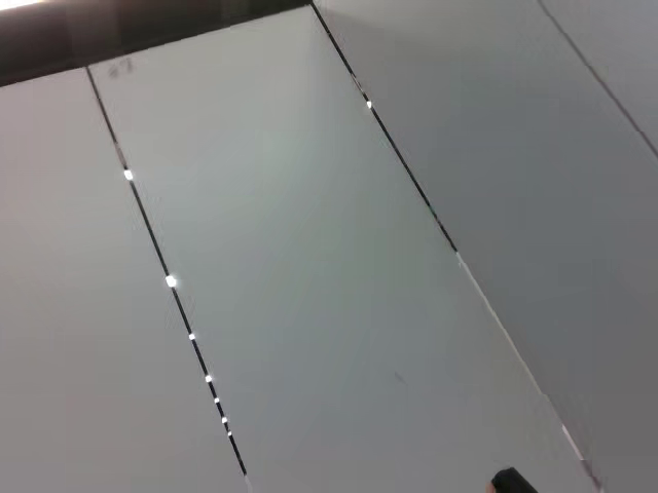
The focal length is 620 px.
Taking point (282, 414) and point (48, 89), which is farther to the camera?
point (48, 89)

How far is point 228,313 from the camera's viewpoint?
84.3cm

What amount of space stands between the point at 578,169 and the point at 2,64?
4.277ft

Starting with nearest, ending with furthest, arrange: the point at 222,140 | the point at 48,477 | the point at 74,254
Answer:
the point at 48,477 < the point at 74,254 < the point at 222,140

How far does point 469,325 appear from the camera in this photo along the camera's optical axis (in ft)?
2.850

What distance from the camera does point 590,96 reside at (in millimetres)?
935

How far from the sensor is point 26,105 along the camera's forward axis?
3.087 ft

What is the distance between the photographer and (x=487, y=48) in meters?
0.976

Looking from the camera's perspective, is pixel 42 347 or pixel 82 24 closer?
pixel 42 347

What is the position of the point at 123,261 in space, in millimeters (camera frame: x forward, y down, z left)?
(857, 19, 291)

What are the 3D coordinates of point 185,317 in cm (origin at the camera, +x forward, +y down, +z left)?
(83.5, 9.4, 20.2)

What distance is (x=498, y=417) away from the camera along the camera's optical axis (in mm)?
821

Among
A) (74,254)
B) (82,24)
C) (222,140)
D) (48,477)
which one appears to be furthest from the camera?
(82,24)

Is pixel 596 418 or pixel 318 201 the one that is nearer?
pixel 596 418

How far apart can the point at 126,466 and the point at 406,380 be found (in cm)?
36.2

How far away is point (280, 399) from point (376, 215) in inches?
11.92

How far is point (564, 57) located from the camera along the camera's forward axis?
950 millimetres

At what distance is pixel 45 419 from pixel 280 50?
649mm

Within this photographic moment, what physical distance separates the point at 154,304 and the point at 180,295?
3.5 centimetres

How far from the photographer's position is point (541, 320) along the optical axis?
83.9 centimetres

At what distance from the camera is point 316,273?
879 mm

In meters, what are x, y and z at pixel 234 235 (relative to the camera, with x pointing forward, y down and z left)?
(0.890, -0.017, 0.145)

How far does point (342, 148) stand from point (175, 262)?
0.308 m
